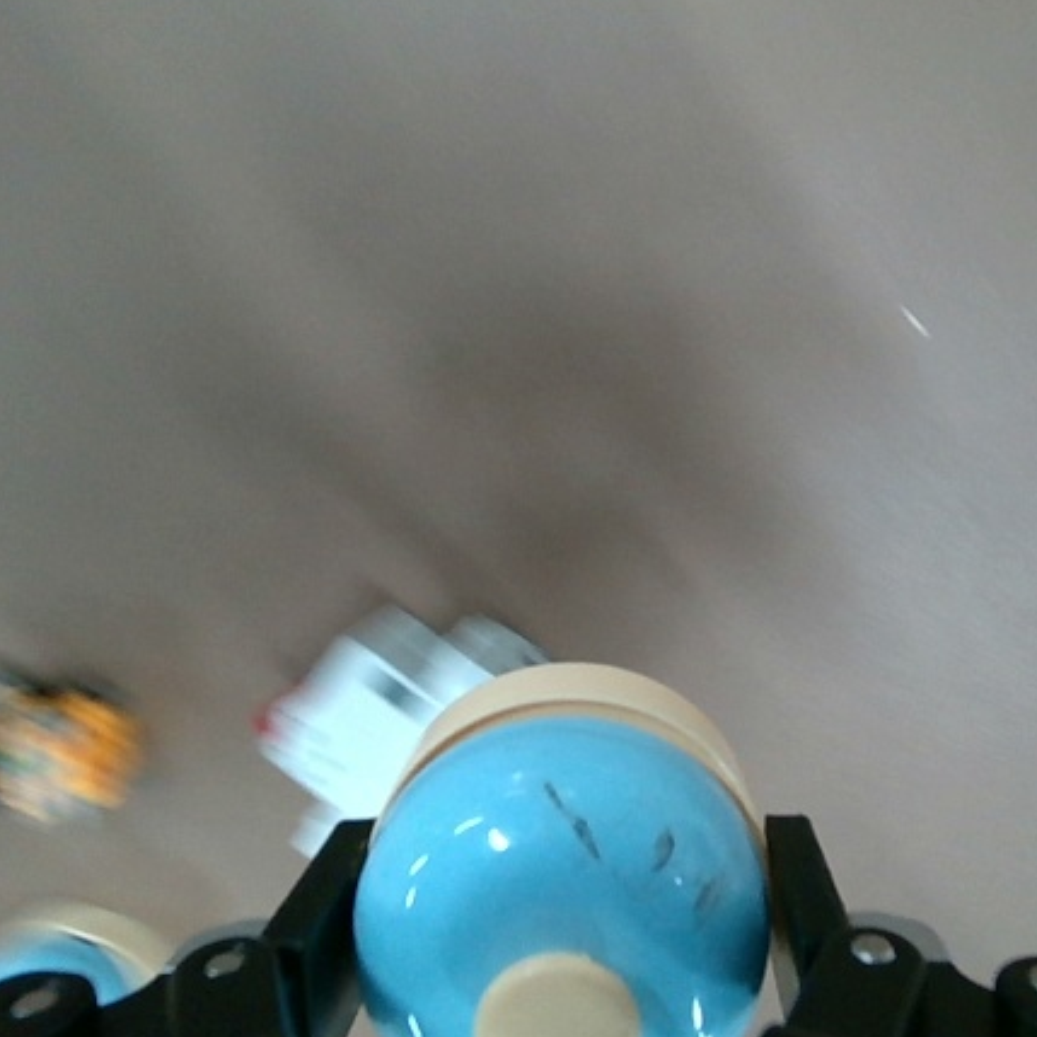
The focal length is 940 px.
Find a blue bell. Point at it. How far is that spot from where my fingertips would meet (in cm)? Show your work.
Where the fingertips would meet: at (572, 854), depth: about 16.4 cm
Blue bell: at (564, 900), depth: about 11.2 cm
Ahead = object depth - fingertip depth = 11.2 - 16.4 = -5.2 cm
Right of the fingertips: about 0.2 cm
Down from the fingertips: about -1.3 cm
Straight-line distance = sqrt(ahead^2 + right^2 + down^2) = sqrt((-5.2)^2 + 0.2^2 + (-1.3)^2) = 5.4 cm
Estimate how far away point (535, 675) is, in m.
0.143
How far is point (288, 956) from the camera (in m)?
0.117
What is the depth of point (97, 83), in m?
0.267
